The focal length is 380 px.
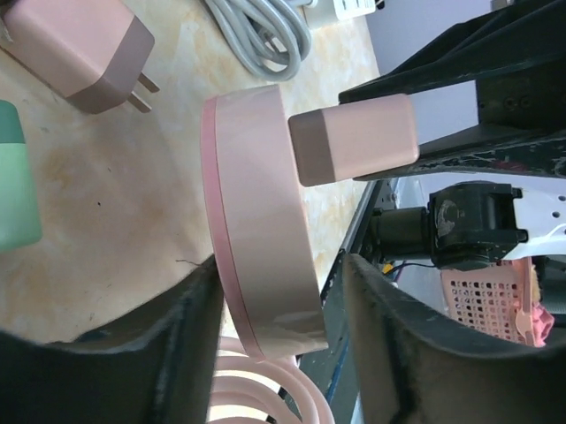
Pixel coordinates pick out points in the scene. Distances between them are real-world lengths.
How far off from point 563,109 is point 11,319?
0.227 m

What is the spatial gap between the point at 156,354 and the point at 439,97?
692mm

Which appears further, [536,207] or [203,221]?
[536,207]

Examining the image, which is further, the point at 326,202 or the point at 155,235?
the point at 326,202

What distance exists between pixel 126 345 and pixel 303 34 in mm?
248

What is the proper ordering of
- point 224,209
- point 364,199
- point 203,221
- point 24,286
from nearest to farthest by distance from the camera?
1. point 224,209
2. point 24,286
3. point 203,221
4. point 364,199

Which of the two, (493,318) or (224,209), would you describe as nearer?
(224,209)

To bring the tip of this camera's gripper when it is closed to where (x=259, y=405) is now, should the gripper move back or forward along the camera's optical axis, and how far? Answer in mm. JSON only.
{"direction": "forward", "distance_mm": 28}

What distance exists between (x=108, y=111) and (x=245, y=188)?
104mm

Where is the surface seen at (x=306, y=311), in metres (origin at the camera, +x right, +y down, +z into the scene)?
(0.007, 0.030, 0.115)

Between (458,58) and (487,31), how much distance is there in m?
0.034

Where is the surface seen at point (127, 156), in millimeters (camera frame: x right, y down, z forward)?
(-74, -26, 182)

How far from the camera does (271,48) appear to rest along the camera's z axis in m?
0.280

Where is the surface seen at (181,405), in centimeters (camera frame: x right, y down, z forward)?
(-2.2, 4.2, 8.2)

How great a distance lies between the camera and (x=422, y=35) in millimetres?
604

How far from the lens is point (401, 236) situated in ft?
1.426

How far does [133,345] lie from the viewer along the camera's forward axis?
63 mm

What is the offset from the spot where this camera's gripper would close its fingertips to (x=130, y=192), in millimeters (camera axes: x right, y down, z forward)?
(-73, -29, 33)

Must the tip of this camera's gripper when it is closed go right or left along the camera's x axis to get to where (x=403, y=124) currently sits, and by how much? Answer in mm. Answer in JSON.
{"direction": "right", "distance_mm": 42}

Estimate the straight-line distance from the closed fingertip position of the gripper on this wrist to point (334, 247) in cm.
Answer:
23.9

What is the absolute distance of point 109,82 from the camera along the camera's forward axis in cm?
14.7

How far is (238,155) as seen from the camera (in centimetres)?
11.0

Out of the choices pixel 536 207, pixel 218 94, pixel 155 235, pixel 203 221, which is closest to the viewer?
pixel 155 235

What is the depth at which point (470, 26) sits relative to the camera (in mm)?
176

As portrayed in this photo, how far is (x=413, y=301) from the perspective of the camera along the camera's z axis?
0.315ft

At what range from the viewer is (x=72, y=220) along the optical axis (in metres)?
0.156

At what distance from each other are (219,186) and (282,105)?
0.032 metres
